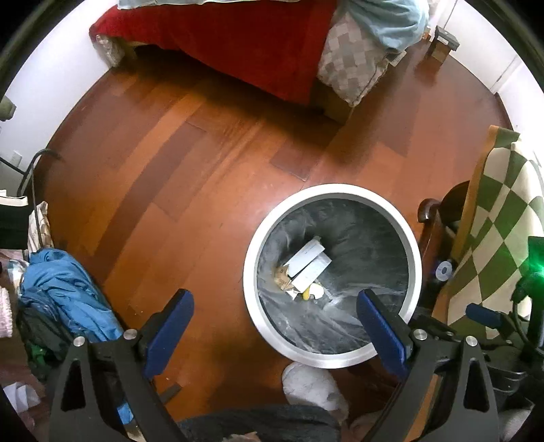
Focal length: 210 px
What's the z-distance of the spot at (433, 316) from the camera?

Approximately 0.289 metres.

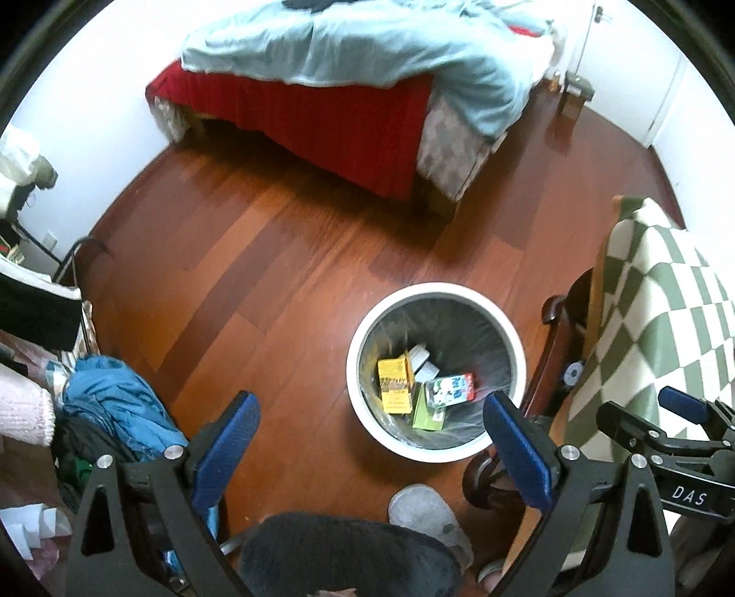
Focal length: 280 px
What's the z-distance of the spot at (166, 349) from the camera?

Approximately 0.641 metres.

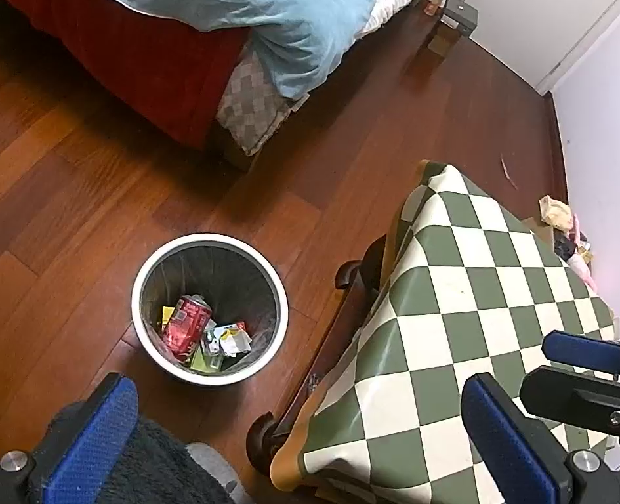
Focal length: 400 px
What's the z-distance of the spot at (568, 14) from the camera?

Approximately 1.800 metres.

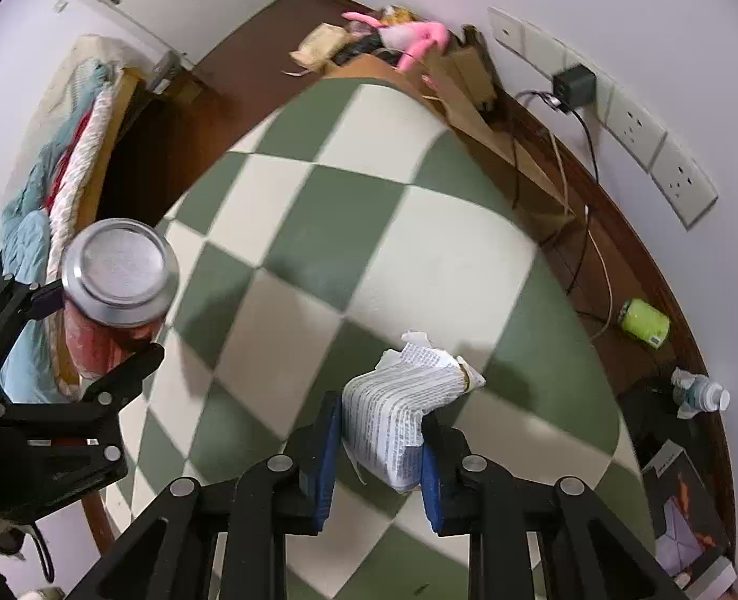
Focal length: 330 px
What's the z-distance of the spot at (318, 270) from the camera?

Approximately 0.177 metres.

